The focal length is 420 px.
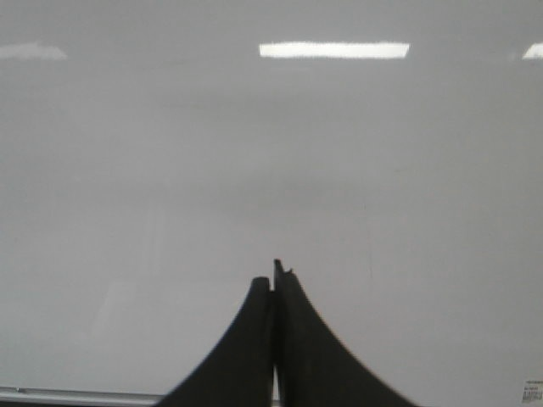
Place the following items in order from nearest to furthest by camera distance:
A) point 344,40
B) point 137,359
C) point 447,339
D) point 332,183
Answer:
point 344,40 → point 332,183 → point 447,339 → point 137,359

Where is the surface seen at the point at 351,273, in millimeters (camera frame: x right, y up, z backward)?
(75, -73, -382)

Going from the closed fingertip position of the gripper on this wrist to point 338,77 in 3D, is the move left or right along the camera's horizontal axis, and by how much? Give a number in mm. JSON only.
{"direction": "right", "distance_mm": 53}

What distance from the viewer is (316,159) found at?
1.166ft

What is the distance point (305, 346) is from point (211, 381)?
0.019 meters

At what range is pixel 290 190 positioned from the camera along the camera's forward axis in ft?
1.195

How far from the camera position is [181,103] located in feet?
1.148

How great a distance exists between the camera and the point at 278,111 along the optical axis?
347 millimetres

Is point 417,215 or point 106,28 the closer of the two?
point 106,28

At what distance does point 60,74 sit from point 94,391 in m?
0.317

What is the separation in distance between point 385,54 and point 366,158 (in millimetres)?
83

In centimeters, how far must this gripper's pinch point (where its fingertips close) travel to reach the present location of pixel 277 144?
24.9

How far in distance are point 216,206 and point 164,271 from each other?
0.083 meters

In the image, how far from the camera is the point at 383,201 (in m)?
0.362

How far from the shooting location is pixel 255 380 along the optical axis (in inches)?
2.67

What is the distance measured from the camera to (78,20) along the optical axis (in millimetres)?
337

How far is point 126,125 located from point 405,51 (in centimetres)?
23.6

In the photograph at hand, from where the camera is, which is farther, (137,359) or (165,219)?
(137,359)

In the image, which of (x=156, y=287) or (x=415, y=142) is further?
(x=156, y=287)

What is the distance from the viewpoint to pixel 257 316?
0.089 metres

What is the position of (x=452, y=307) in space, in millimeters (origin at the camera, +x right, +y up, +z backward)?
(168, -104, -385)

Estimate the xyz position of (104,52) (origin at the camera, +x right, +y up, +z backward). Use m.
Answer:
(-0.134, 0.115, -0.343)

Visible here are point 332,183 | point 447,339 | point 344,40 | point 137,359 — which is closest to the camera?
point 344,40

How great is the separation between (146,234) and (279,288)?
301 millimetres

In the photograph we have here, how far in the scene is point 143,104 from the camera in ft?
1.155

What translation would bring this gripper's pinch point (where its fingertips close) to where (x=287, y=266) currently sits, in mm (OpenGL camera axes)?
(14, -35, -268)

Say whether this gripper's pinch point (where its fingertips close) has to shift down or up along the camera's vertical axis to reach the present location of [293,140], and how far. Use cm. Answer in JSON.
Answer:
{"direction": "up", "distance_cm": 7.7}
